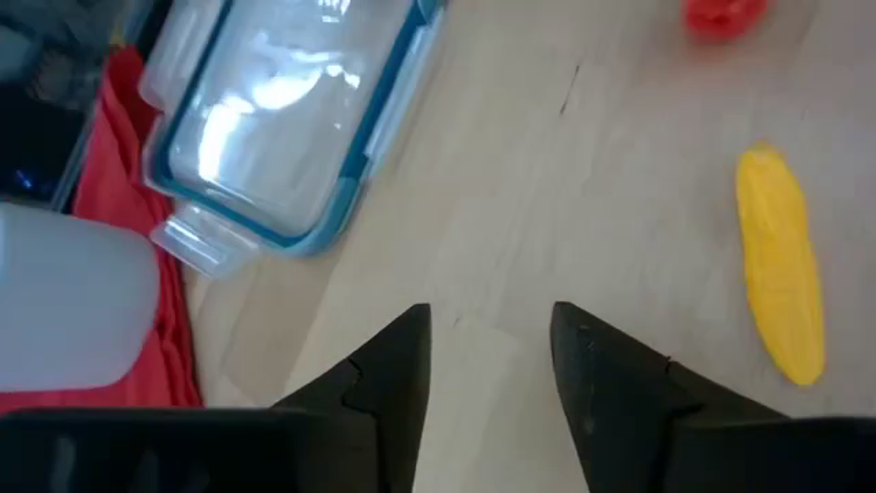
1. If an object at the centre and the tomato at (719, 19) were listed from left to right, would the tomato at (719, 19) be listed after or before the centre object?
After.
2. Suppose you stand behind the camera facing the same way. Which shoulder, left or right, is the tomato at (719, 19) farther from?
Left.
